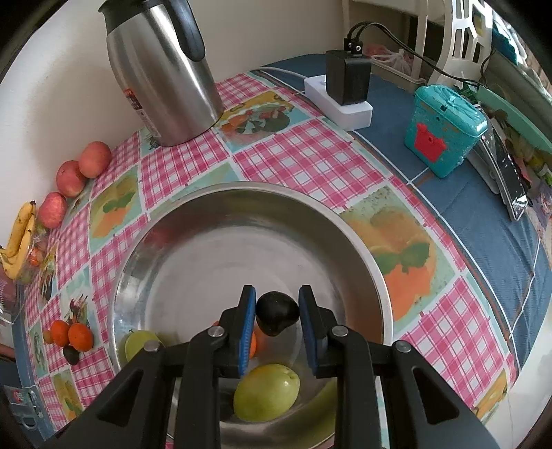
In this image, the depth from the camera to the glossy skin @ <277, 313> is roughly 11.1 centimeters.
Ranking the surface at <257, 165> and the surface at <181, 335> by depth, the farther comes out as the surface at <257, 165>.
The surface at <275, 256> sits 17.6 centimeters from the camera.
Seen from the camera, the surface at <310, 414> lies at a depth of 11.6 centimeters.
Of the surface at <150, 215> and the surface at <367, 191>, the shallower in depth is the surface at <367, 191>.
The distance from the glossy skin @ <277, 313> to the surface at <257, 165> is 16.3 centimeters.
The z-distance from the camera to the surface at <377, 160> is 20.2 centimeters.
